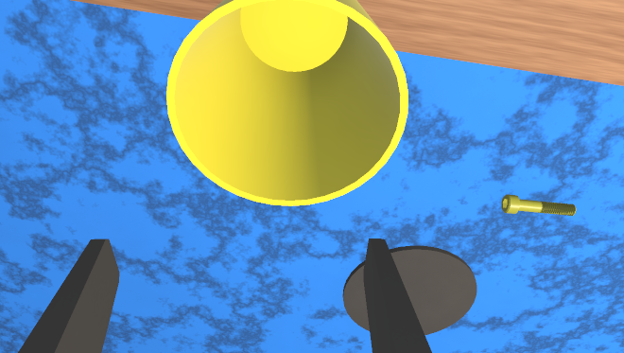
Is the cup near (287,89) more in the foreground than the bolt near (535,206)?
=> Yes.
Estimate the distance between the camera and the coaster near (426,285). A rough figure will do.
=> Approximately 15 in.
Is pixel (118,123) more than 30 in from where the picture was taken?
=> No.
